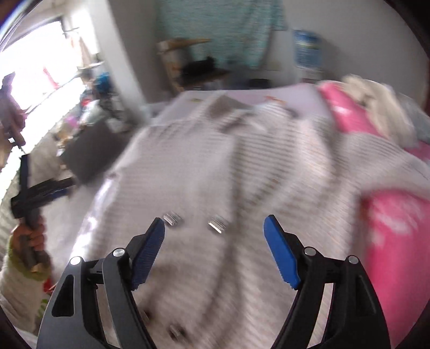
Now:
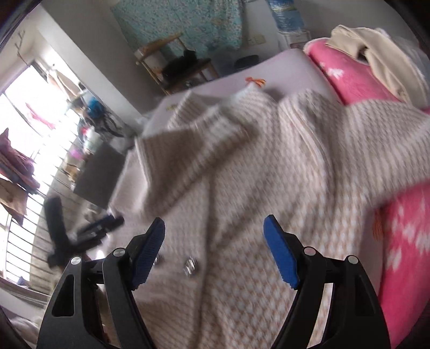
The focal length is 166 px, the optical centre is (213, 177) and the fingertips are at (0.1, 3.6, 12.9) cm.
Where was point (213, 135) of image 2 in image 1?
[236, 132]
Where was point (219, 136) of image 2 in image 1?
[242, 134]
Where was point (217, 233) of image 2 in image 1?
[238, 203]
